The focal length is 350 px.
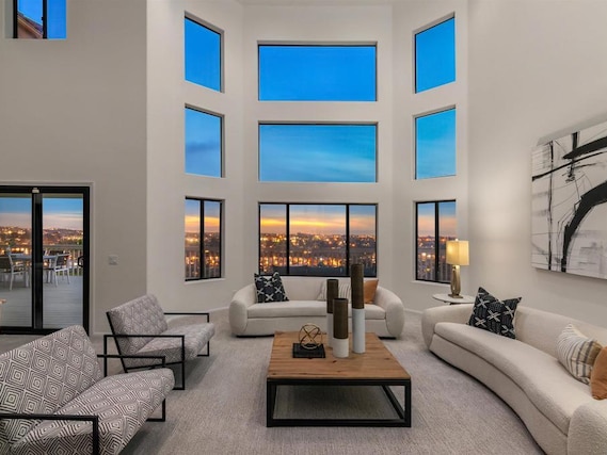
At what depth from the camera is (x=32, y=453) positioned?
6.55 ft

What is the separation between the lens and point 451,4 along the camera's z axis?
6.10 metres

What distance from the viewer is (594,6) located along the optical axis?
3313 millimetres

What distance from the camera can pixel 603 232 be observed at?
3128 millimetres

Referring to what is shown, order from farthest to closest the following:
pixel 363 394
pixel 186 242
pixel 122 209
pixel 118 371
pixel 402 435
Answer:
pixel 186 242 → pixel 122 209 → pixel 118 371 → pixel 363 394 → pixel 402 435

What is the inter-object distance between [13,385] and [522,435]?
3.45m

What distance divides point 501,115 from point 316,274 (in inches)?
173

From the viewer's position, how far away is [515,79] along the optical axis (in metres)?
4.65

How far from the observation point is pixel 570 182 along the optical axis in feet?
11.8

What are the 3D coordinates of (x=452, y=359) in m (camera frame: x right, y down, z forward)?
(1.68, 1.48, 3.88)

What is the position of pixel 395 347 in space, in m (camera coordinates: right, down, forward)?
(1.23, 1.61, 4.65)

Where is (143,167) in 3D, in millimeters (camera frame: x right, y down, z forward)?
(-2421, -907, 5418)

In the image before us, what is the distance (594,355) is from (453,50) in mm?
5552

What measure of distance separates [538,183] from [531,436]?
9.31 feet

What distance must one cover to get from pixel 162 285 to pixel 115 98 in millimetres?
2966

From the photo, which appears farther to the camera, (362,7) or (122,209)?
(362,7)

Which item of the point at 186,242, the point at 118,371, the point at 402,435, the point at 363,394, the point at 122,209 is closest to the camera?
the point at 402,435

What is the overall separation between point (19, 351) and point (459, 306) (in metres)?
4.31

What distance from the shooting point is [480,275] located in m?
5.51

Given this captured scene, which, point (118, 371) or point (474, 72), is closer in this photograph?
point (118, 371)

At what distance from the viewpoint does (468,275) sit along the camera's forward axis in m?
5.86

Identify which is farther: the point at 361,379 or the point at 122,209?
the point at 122,209

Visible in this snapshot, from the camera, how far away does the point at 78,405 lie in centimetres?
234
